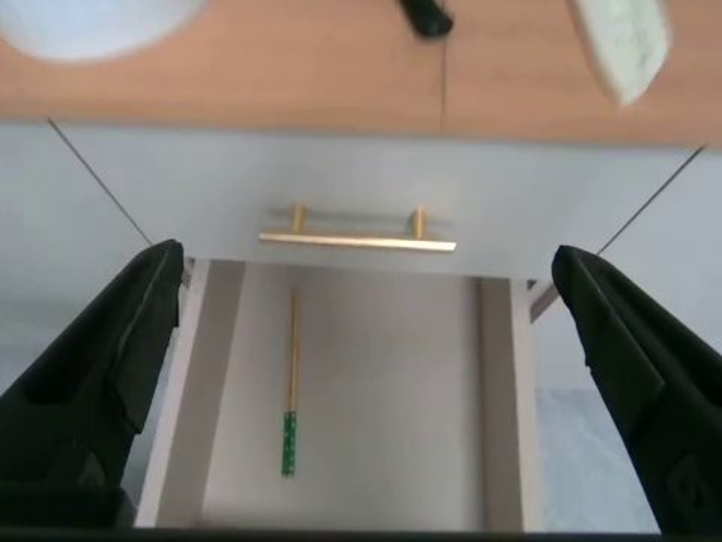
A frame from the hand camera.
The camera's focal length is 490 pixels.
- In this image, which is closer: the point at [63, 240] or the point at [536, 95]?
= point at [536, 95]
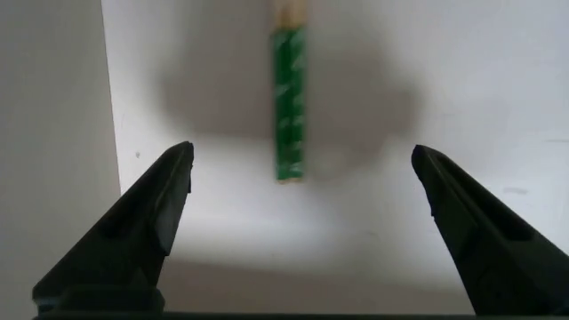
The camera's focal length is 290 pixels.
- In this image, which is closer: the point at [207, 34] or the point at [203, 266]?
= point at [207, 34]
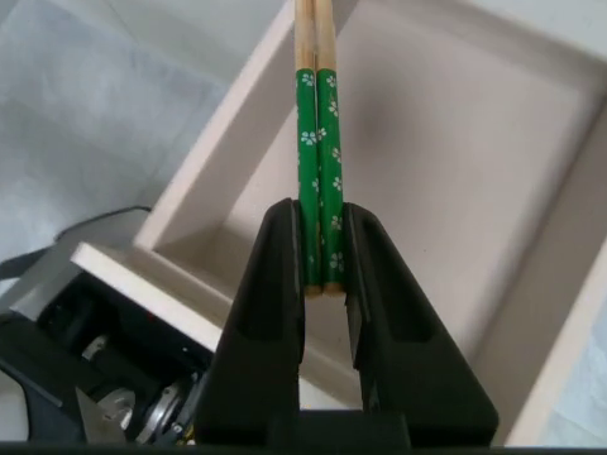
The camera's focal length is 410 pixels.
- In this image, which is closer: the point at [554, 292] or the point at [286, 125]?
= point at [554, 292]
